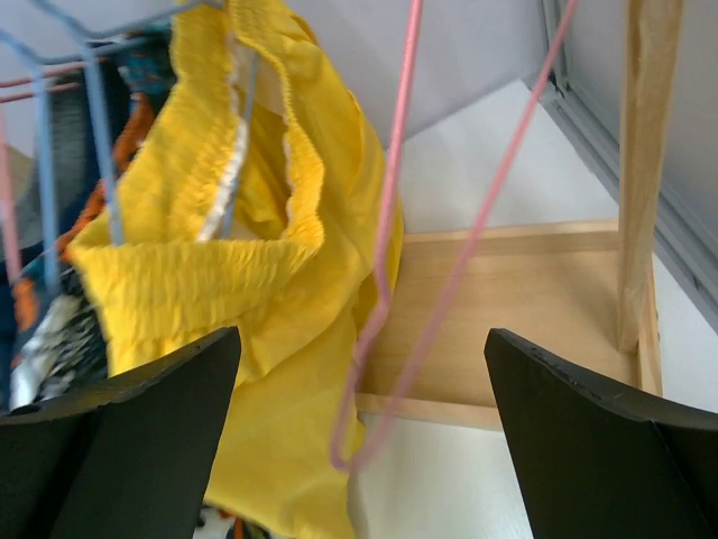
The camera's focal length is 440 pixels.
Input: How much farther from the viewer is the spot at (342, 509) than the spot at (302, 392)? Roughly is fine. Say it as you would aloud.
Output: eleven centimetres
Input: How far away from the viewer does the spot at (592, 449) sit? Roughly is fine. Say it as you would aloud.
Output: eight centimetres
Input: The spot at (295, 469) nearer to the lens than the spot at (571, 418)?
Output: no
